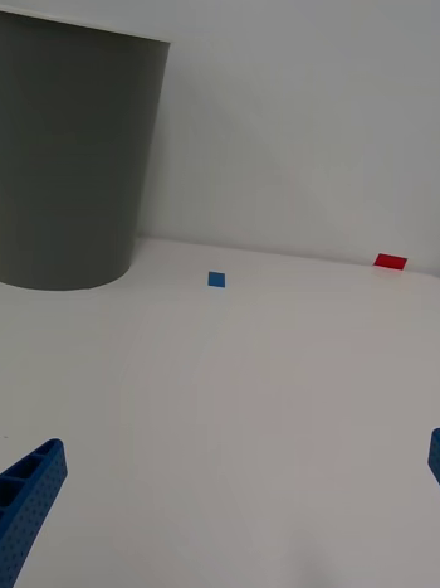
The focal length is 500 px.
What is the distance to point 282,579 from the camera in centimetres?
23.9

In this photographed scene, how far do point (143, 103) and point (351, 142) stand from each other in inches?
10.95

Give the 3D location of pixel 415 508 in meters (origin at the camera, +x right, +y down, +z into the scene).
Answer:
(0.120, 0.132, 0.293)

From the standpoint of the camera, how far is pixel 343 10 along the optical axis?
1.738ft

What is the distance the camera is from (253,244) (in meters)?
0.657

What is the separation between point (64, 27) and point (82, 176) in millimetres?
116

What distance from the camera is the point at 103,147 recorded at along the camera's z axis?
42.8 centimetres

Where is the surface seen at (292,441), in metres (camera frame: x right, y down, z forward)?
(0.050, 0.101, 0.334)

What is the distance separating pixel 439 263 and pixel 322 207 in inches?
7.75

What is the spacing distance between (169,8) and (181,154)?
0.496 ft

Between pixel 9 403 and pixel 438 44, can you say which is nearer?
pixel 9 403

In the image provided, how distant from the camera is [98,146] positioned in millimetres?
425

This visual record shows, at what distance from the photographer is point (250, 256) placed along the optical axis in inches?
25.33

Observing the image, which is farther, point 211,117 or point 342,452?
point 211,117

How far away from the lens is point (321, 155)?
1.983 feet

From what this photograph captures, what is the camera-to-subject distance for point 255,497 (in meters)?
0.284

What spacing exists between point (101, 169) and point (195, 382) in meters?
0.203

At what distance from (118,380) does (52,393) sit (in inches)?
1.86

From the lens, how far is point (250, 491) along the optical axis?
0.289 m

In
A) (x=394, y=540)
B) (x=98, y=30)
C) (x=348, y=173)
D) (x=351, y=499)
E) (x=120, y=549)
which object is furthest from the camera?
(x=348, y=173)

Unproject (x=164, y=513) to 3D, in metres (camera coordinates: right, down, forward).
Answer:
(-0.030, 0.119, 0.267)

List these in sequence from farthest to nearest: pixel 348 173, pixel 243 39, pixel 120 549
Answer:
pixel 348 173, pixel 243 39, pixel 120 549

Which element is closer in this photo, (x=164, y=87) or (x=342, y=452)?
(x=342, y=452)
